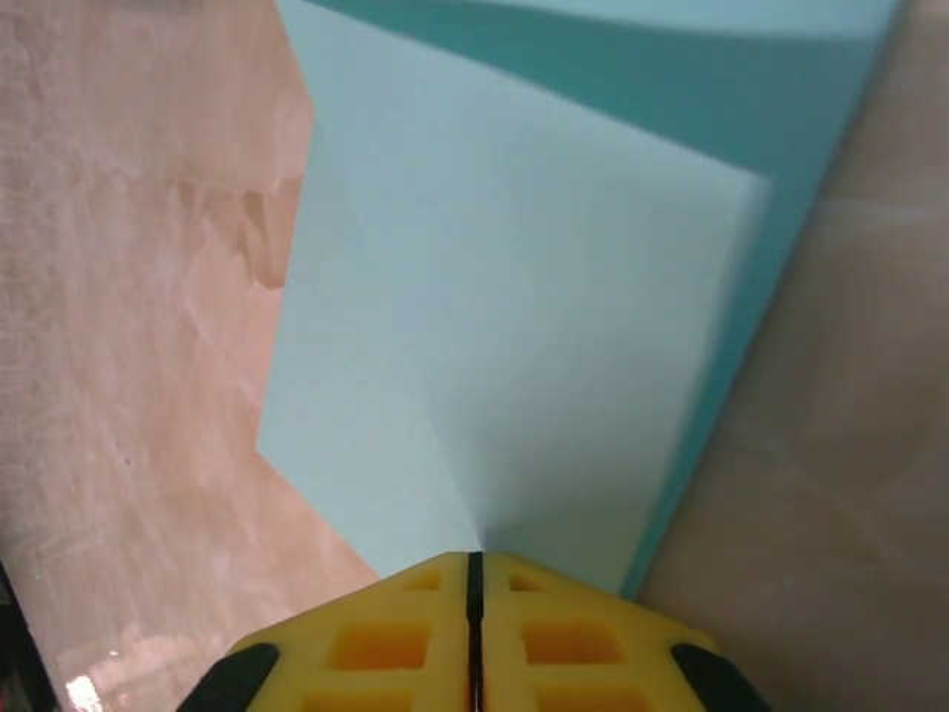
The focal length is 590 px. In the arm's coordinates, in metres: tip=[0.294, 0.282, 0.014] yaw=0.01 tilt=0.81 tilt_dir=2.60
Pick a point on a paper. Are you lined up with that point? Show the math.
Paper: at (525, 255)
Spot straight below the gripper: (493, 575)
Gap right in the image ≈ 0.009 m
Gap up in the image ≈ 0.051 m
Image right, in the arm's axes = (cos(yaw), sin(yaw)) = (cos(0.01), sin(0.01)) = (1.000, 0.010)
Image up, in the arm's axes = (-sin(yaw), cos(yaw)) = (-0.010, 1.000)
Move = gap right · image right + gap up · image up = 0.009 · (1.000, 0.010) + 0.051 · (-0.010, 1.000) = (0.008, 0.051) m
Target = tip + move = (0.294, 0.282) + (0.008, 0.051) = (0.302, 0.333) m
Distance to move = √(0.008² + 0.051²) = 0.052 m
Lined up (within 0.02 m)? 0.052 ≥ 0.02, so no
